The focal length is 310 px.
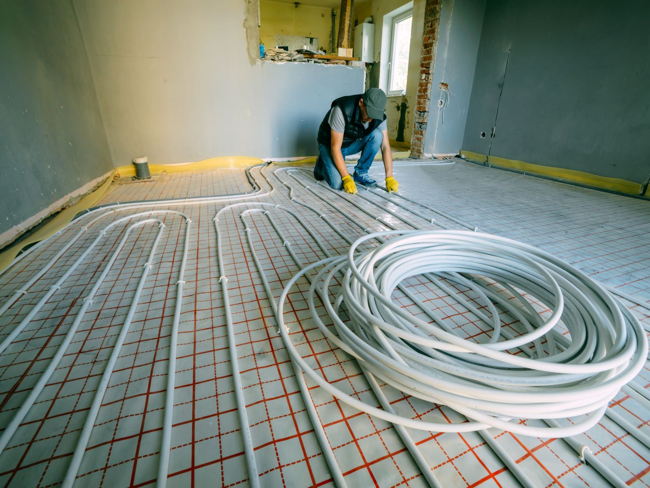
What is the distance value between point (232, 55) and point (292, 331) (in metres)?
3.90

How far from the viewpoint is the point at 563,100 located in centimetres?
369

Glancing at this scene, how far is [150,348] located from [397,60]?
25.1 feet

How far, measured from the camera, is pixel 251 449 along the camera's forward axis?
80cm

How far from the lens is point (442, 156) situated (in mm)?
5120

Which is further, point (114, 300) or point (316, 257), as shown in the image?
point (316, 257)

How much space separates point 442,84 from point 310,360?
499 centimetres

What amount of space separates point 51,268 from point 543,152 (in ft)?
16.7

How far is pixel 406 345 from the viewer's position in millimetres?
1058

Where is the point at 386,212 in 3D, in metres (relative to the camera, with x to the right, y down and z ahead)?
(0.51, -0.26, 2.53)

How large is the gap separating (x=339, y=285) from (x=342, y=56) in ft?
13.4

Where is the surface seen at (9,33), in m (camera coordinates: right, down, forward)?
(-2.20, -1.47, 2.13)

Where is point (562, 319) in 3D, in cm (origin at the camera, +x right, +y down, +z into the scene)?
(97, 31, 124)

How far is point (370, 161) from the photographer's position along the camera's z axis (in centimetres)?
344

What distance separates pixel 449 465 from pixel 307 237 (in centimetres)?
148

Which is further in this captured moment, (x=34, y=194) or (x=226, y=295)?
(x=34, y=194)

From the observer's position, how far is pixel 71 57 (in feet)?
9.76

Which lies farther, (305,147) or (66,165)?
(305,147)

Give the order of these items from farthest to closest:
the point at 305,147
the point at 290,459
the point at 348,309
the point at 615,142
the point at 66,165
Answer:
the point at 305,147 → the point at 615,142 → the point at 66,165 → the point at 348,309 → the point at 290,459

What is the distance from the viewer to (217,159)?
13.7ft

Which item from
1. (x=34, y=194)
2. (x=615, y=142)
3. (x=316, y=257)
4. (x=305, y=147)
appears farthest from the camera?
(x=305, y=147)

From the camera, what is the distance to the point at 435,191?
3.21 m

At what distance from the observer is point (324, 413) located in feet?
3.01
